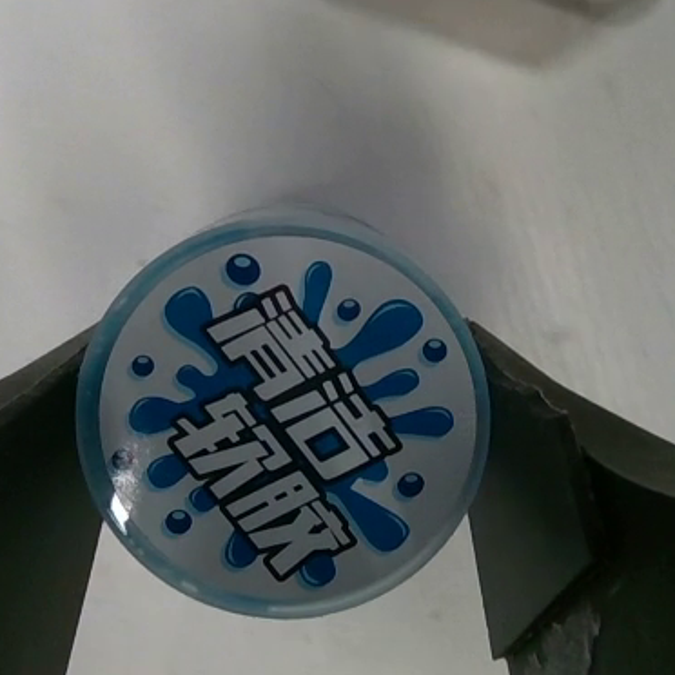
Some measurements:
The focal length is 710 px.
<question>Let me know the depth of the lid at column 283, row 398.</question>
<answer>103 millimetres</answer>
<question>How wide does the lid at column 283, row 398 measure?</question>
<answer>60 millimetres</answer>
